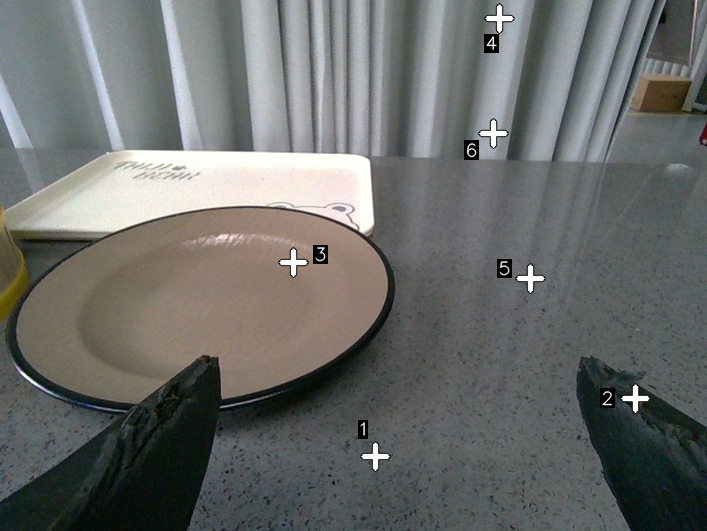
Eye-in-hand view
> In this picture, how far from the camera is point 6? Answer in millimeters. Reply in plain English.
Roughly 695 mm from the viewpoint.
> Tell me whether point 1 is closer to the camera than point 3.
Yep.
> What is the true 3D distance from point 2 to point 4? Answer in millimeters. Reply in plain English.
Estimated: 667 mm.
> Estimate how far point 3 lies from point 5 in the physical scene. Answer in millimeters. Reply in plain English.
Approximately 206 mm.
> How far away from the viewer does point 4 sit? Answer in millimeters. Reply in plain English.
611 mm from the camera.
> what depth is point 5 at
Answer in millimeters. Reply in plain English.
I'd estimate 384 mm.
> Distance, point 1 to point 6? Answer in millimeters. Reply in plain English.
Around 602 mm.
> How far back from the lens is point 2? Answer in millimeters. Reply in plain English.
I'd say 82 mm.
